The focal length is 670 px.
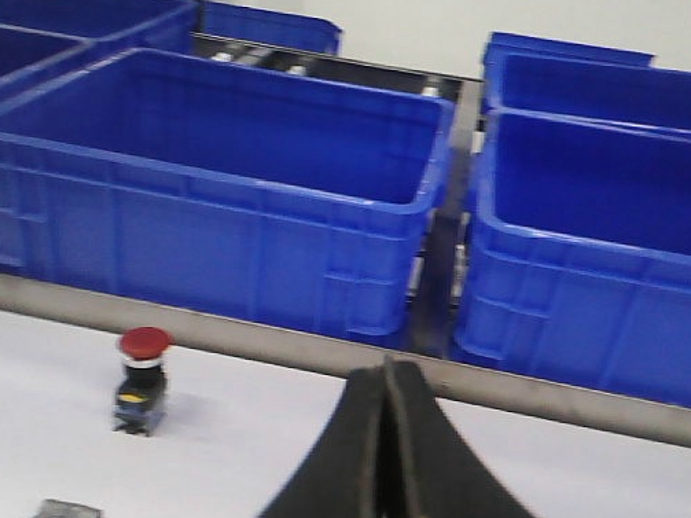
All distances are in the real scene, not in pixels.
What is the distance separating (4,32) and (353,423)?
0.95m

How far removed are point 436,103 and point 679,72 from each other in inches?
16.98

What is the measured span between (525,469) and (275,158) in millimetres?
478

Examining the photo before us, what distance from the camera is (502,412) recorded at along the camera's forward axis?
1.939 feet

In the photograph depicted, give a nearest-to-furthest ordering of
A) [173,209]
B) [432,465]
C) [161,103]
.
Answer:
[432,465] < [173,209] < [161,103]

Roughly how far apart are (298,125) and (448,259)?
0.24 metres

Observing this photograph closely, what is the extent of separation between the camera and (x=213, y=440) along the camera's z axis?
52.5cm

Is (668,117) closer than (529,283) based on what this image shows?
No

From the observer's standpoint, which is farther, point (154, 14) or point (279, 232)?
point (154, 14)

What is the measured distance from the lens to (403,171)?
0.81 metres

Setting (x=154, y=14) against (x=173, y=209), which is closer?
(x=173, y=209)

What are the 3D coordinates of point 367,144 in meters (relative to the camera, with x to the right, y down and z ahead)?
(0.026, -0.137, 0.801)

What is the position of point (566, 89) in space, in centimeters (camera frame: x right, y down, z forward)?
(32.4, -24.8, 96.5)

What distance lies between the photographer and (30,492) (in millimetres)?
461

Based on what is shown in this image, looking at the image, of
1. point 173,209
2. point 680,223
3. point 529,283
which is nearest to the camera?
point 529,283

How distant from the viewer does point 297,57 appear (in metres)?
1.35

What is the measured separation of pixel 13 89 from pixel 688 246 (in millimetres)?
764

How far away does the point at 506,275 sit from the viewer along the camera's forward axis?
0.55 meters

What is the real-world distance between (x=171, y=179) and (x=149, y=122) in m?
0.31

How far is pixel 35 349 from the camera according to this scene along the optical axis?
0.61 m

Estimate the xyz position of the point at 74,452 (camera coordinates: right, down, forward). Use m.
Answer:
(-0.191, 0.137, 0.499)

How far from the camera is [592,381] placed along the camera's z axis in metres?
0.59

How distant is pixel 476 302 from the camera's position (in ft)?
1.88
